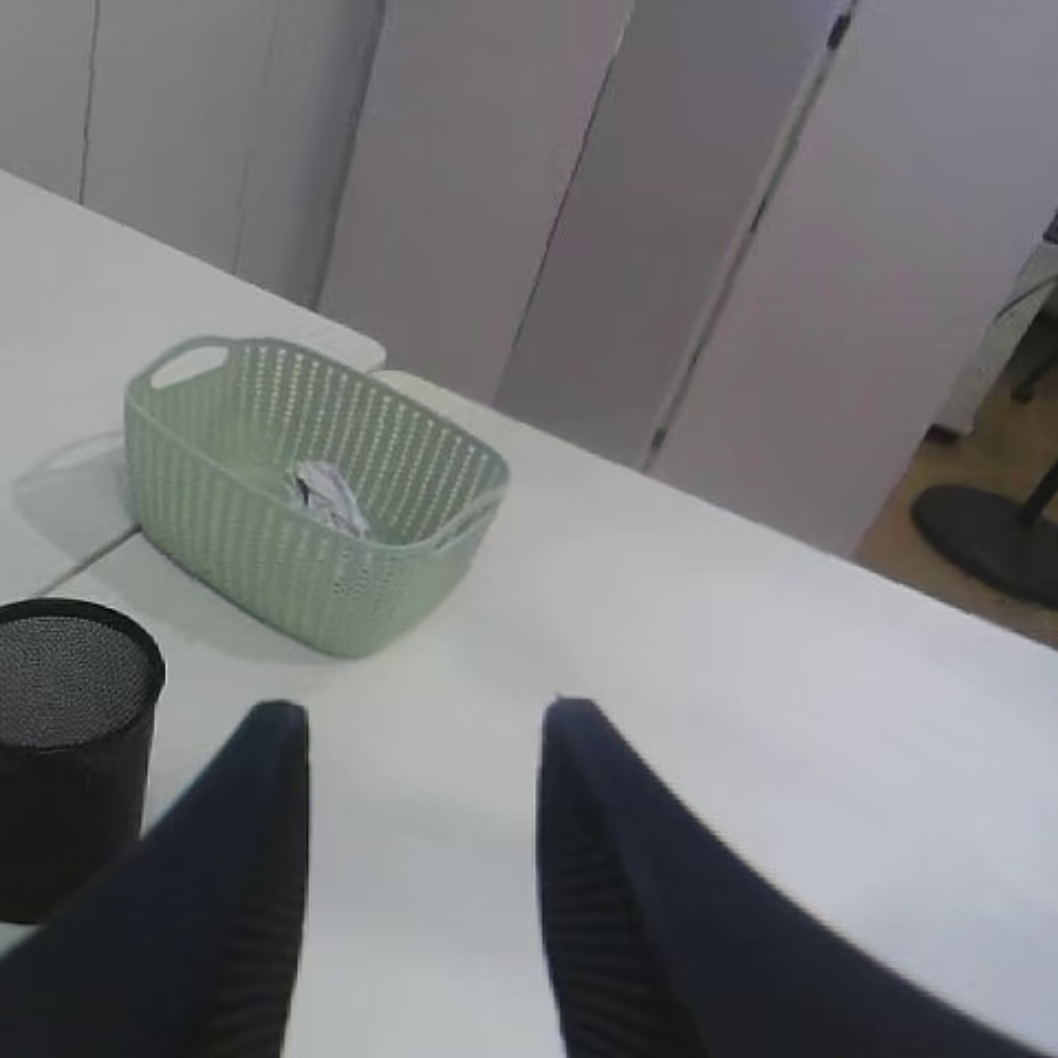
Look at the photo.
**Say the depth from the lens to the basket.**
Around 55.4 centimeters

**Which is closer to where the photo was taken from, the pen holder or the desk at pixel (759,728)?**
The pen holder

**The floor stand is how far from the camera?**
Around 227.9 centimeters

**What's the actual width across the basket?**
Around 21.6 centimeters

